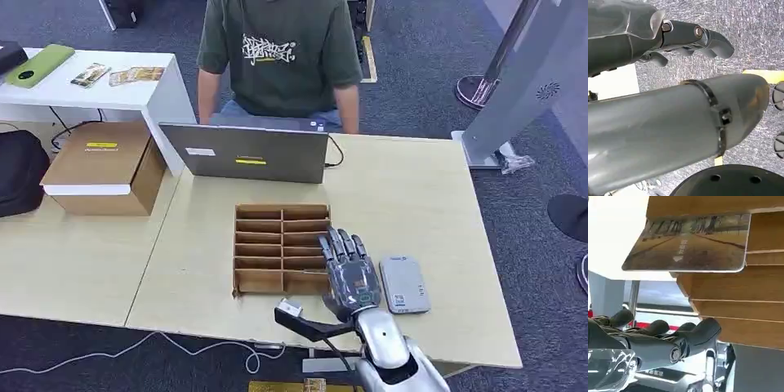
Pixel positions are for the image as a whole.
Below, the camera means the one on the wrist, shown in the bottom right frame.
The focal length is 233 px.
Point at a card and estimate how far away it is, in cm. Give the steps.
Position in the image: (692, 243)
Edges: (636, 242), (746, 242)
Size in pixels = 746 - 636 = 110 px
True size: about 5.3 cm
Depth = focal length * true size / size in pixels = 233 * 5.3 / 110 = 11.2 cm
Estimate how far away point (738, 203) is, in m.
0.110
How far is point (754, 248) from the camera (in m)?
0.129
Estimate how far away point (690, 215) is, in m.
0.120
